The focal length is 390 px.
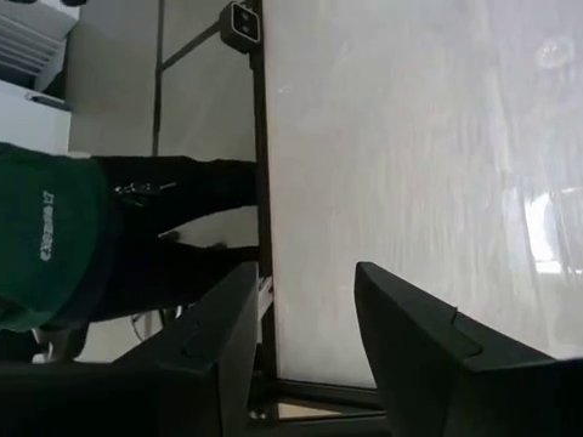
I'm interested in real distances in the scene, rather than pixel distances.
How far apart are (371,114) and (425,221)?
0.401 feet

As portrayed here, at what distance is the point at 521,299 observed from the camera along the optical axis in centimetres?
29.2

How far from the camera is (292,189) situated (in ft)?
1.477

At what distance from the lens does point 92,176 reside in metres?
0.721

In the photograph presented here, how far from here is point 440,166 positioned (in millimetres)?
342

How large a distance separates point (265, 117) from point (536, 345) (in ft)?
1.200

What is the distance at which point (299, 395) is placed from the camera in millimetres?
407

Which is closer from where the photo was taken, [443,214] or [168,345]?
[168,345]

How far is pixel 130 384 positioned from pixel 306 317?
39.8cm

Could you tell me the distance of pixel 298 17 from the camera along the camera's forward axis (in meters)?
0.471

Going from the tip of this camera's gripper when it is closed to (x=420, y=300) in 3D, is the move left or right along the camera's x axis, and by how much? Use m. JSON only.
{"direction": "right", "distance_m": 0.019}

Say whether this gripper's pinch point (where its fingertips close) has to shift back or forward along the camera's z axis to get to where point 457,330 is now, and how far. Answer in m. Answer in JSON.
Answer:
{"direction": "back", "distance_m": 0.041}

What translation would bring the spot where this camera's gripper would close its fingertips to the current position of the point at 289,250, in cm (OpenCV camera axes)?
(-1.0, 1.8, 33.5)

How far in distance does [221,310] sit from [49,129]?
135.17 inches

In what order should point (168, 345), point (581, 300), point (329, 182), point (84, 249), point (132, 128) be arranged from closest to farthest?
point (168, 345) → point (581, 300) → point (329, 182) → point (84, 249) → point (132, 128)

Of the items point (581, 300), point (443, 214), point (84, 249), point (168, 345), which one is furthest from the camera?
point (84, 249)

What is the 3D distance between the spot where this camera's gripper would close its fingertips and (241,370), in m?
0.040

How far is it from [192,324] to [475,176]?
308mm

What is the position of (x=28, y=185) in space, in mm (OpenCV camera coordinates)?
(-436, -55, 631)

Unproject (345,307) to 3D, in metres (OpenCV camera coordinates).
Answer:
(0.053, 0.088, 0.389)

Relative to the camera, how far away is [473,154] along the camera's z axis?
32.5 cm

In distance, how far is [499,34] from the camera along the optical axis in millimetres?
321

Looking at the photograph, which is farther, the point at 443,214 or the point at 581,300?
the point at 443,214

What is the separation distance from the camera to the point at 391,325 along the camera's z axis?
0.083 m

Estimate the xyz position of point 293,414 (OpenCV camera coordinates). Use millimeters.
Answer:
(2, 201, 401)

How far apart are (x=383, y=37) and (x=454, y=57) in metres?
0.082

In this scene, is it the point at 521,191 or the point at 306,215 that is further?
the point at 306,215
